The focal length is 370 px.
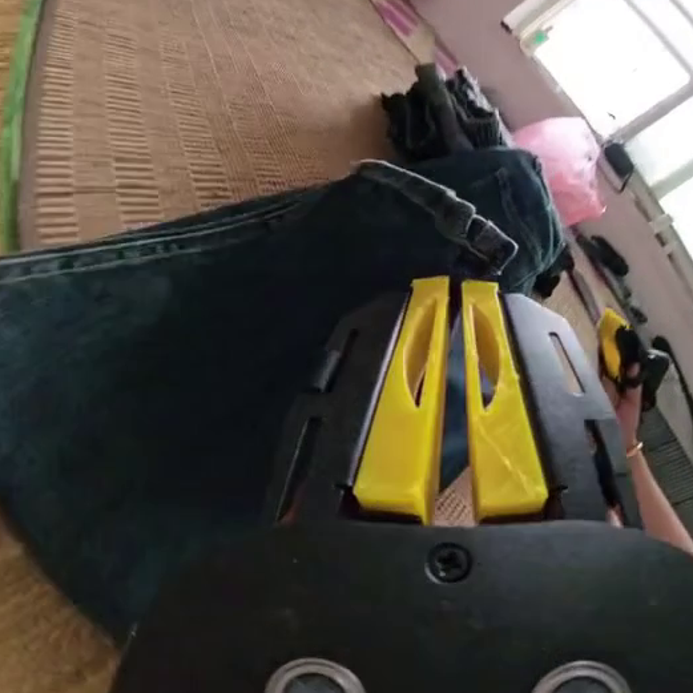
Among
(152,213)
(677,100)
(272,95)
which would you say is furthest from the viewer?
(677,100)

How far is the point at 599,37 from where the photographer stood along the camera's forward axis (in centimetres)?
112.4

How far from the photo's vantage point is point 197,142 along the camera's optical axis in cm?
33.6

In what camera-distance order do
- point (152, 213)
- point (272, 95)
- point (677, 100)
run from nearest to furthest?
1. point (152, 213)
2. point (272, 95)
3. point (677, 100)

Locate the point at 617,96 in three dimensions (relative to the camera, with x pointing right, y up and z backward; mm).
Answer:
(1251, 1195, -1193)

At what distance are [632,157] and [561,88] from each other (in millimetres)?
493

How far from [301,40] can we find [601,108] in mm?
1603

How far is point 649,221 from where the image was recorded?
124.2 centimetres

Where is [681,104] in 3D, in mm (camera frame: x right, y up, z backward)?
(1498, 1098, -993)

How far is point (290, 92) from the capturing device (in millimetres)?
472

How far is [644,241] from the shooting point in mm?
1270

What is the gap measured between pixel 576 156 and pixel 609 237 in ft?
2.13

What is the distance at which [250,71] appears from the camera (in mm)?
433

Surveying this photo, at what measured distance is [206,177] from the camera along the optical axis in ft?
1.08

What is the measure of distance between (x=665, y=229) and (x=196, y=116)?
1.84 m

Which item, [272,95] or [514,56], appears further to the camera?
[514,56]

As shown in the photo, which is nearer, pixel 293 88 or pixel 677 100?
pixel 293 88

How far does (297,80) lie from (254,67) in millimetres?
84

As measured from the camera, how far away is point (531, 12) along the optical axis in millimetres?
1204

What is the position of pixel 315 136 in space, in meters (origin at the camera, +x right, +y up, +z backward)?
(-0.056, 0.282, -0.470)

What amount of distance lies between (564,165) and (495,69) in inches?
36.17

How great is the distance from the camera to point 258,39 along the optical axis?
475 millimetres
